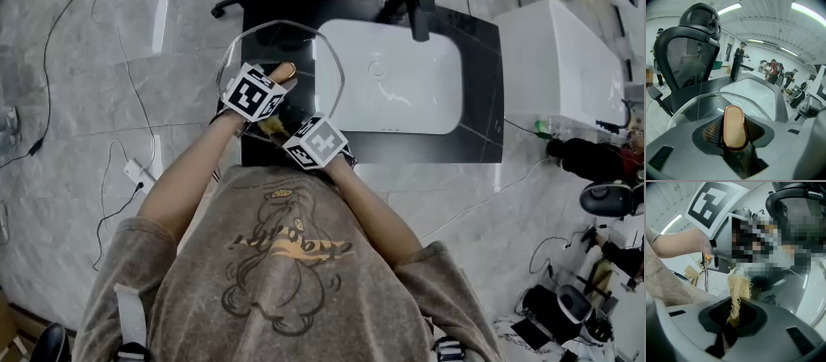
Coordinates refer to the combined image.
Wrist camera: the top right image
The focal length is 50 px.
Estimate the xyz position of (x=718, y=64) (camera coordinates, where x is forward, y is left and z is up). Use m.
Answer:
(2.958, 1.082, 1.598)

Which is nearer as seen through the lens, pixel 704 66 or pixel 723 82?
pixel 723 82

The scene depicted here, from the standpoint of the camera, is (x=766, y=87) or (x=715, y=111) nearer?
(x=715, y=111)

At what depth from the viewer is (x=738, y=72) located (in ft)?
1.305

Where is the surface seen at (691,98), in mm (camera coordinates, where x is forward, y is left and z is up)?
(163, 167, -31)

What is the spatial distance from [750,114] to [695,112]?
0.180 m

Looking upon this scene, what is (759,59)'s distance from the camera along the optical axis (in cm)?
381.4

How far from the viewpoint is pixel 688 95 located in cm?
16.6

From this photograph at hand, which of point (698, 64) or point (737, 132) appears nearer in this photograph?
point (737, 132)

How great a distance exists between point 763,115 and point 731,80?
0.963 ft

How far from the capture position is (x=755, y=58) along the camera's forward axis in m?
3.933

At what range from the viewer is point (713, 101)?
181 millimetres

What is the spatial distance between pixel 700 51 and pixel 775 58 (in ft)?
16.138

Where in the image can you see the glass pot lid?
(700, 106)

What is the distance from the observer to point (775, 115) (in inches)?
7.61

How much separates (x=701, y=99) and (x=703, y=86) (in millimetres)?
95

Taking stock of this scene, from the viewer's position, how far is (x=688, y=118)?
0.106 meters

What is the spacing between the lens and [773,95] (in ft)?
1.171
